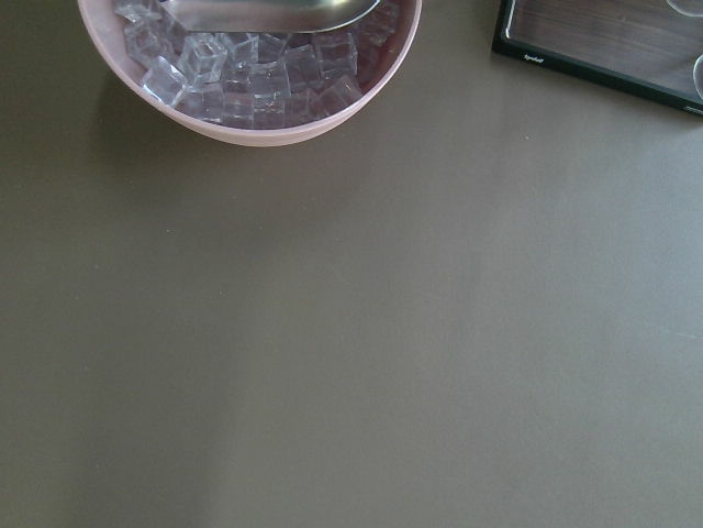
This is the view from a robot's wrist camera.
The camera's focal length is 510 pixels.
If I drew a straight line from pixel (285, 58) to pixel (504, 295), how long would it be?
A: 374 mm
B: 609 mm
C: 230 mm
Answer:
C
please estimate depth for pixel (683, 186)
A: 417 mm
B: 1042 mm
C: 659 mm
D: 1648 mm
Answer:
A
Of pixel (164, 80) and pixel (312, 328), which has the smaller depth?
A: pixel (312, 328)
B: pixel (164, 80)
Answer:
B
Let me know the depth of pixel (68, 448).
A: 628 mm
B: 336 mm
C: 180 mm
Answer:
B
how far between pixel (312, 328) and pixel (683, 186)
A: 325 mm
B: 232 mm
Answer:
A
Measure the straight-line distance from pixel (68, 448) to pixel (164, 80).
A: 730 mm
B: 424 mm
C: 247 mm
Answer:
C
